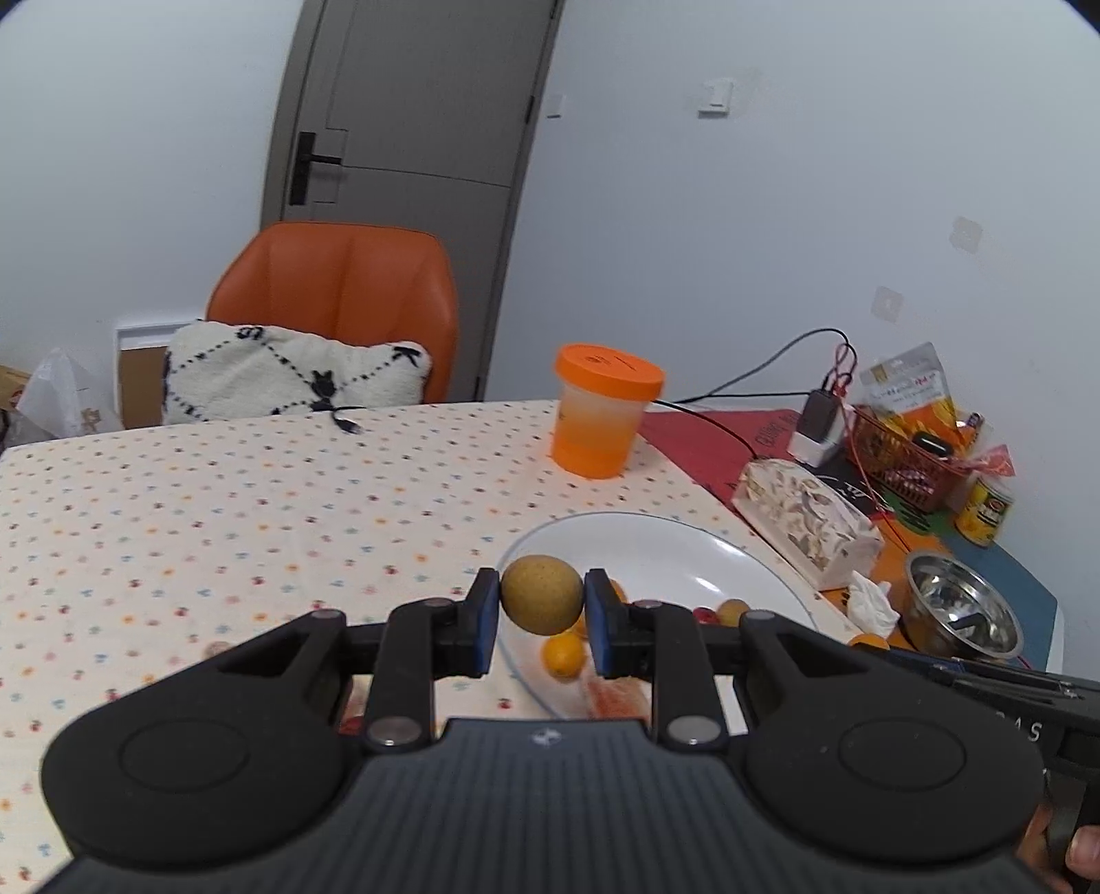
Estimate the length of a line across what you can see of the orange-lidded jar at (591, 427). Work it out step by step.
Real size ≈ 12.3 cm
Opposite edges: (576, 473), (616, 351)
Apparent size = √((616 − 576)² + (473 − 351)²) = 128 px
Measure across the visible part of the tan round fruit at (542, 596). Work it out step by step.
Real size ≈ 2.3 cm
Opposite edges: (542, 555), (542, 635)
Apparent size = 635 − 555 = 80 px
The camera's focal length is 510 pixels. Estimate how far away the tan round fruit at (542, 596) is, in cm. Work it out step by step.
Distance = focal length × real size / apparent size = 510 × 2.3 / 80 = 14.7 cm
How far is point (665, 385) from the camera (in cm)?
120.9
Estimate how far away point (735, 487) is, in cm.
52.8
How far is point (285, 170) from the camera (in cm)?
122.5
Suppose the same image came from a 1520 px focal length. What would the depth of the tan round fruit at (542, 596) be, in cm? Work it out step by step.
Distance = focal length × real size / apparent size = 1520 × 2.3 / 80 = 43.7 cm
